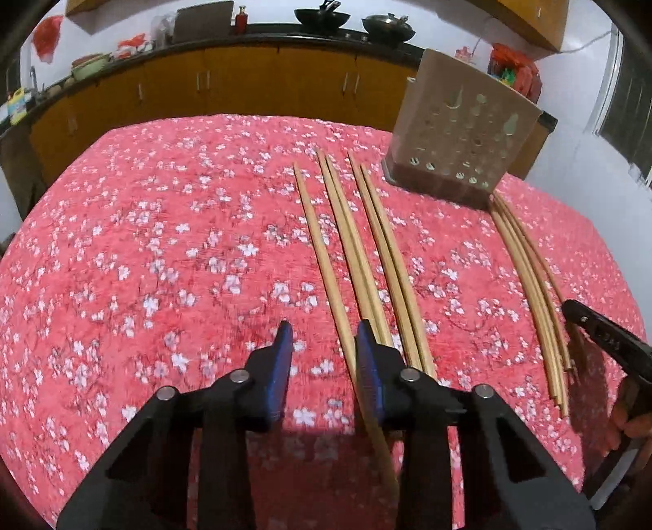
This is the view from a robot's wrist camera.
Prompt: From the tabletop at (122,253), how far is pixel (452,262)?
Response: Roughly 25.1 centimetres.

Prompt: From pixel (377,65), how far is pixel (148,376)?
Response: Roughly 139.0 centimetres.

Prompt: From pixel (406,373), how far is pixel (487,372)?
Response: Roughly 9.7 centimetres.

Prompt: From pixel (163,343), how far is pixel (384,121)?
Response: Roughly 143.1 centimetres.

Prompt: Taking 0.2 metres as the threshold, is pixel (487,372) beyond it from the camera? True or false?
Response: False.

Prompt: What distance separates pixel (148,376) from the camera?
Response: Roughly 9.7 centimetres.

